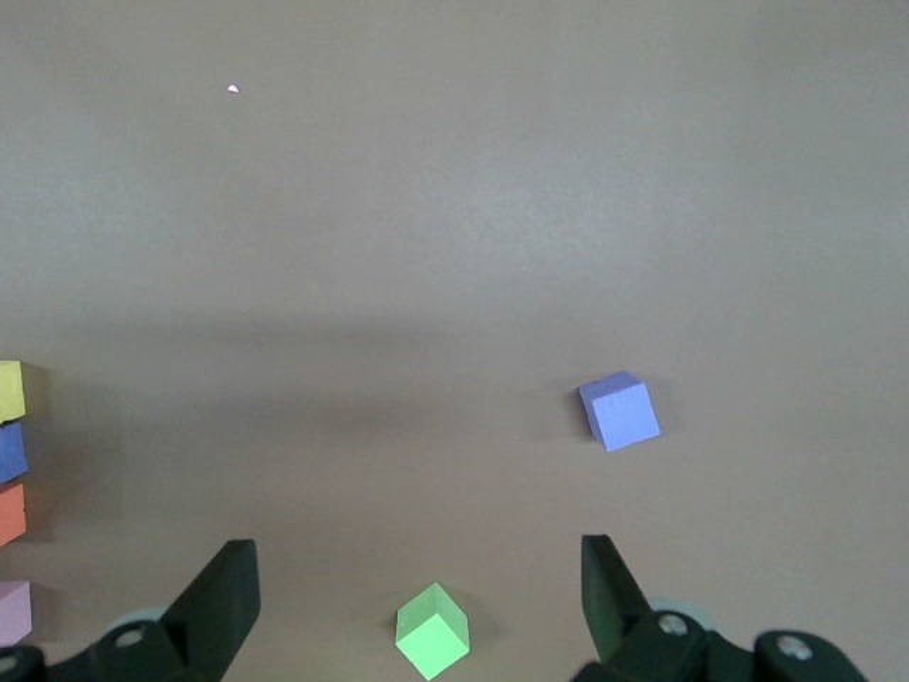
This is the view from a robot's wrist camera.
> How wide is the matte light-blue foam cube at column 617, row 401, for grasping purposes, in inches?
Probably around 2.5 in.
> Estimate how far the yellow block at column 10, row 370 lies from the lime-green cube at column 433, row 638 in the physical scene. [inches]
It comes to 21.6 in.
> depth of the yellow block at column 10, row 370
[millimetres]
The depth is 595 mm.
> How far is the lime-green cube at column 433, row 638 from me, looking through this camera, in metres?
The camera is 0.602 m from the lime-green cube at column 433, row 638.
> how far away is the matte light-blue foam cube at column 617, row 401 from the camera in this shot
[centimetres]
Roughly 56.4 cm.
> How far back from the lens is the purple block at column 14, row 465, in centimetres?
Looks like 60.8 cm.
